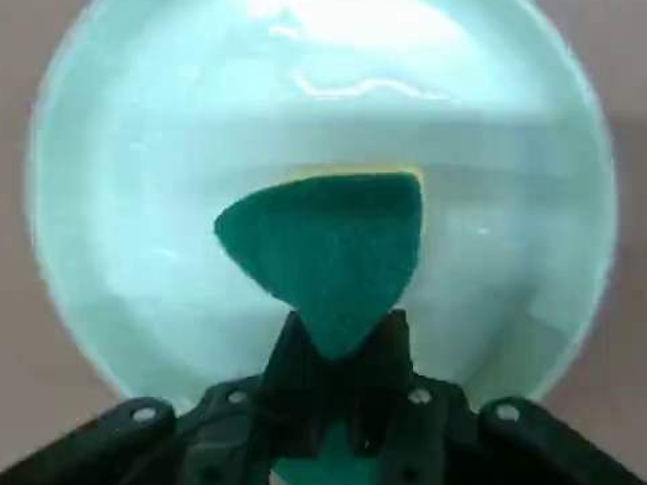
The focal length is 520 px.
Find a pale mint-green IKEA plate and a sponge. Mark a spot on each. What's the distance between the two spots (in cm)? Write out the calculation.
Pale mint-green IKEA plate: at (149, 106), depth ≈ 17.0 cm
Sponge: at (329, 249), depth ≈ 13.4 cm
Gap in the image plane ≈ 7.6 cm
Depth gap = 17.0 - 13.4 = 3.6 cm
Total distance = √(gap in the image plane² + depth gap²) = √(7.6² + 3.6²) = 8.4 cm
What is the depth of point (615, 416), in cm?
18.3
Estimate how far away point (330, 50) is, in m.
0.163
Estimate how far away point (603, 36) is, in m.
0.158
